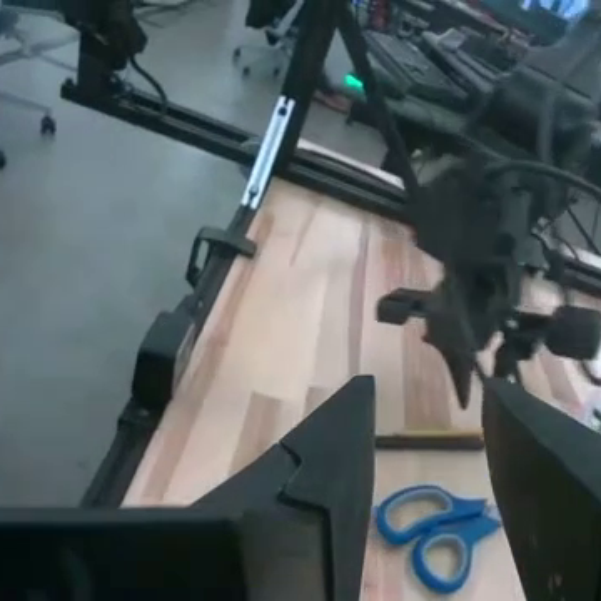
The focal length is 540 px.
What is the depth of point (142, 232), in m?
1.962
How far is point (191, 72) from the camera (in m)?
3.312
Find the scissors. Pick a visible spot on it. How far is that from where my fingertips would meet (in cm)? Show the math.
Where the fingertips would meet: at (431, 396), depth ≈ 10.9 cm
Scissors: at (461, 525), depth ≈ 39.3 cm
Forward = object depth − fingertip depth = 39.3 − 10.9 = 28.4 cm
Right of the fingertips ≈ 5.0 cm
Down from the fingertips ≈ 14.3 cm
Total distance = √(forward² + right² + down²) = √(28.4² + 5.0² + 14.3²) = 32.2 cm
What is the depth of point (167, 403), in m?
0.381
